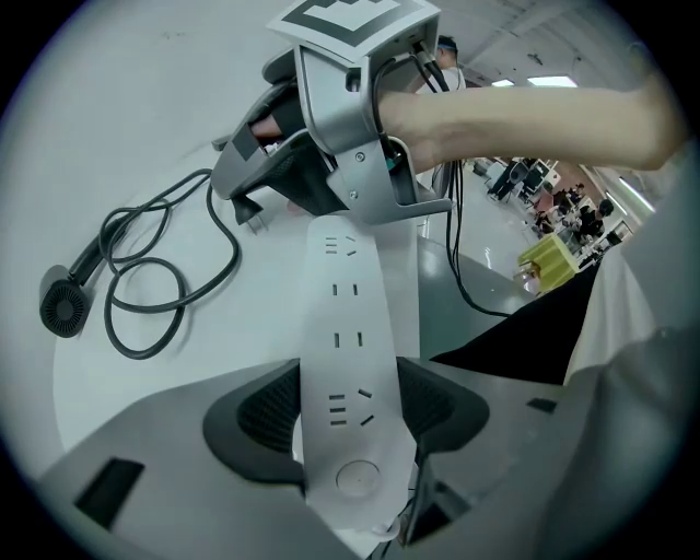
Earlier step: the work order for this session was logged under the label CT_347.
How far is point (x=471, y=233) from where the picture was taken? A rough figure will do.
I'd estimate 1494 millimeters.

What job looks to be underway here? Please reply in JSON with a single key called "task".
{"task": "plugging a corded appliance into a power strip"}

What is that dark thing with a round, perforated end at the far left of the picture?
It looks like a hair dryer with a black cord.

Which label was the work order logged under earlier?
The work order was logged under the label CT_347.

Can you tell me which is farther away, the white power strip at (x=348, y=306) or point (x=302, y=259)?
Point (x=302, y=259) is further away.

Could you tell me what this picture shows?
A fisheye view of a white table where one gripper holds a white power strip while another gripper, worn on a person's arm, holds a plug near it, with a coiled black cord to the left and a busy room in the background.

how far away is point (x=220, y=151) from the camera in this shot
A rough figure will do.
Maybe 248 millimeters.

